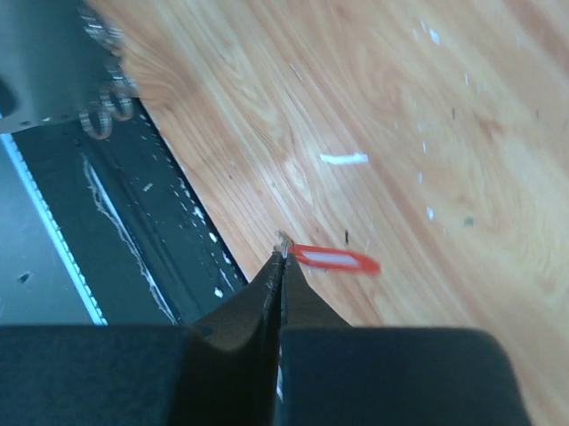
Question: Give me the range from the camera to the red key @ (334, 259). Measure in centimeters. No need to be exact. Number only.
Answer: 27

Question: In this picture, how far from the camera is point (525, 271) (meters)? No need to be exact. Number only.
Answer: 0.24

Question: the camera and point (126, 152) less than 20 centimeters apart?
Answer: No.

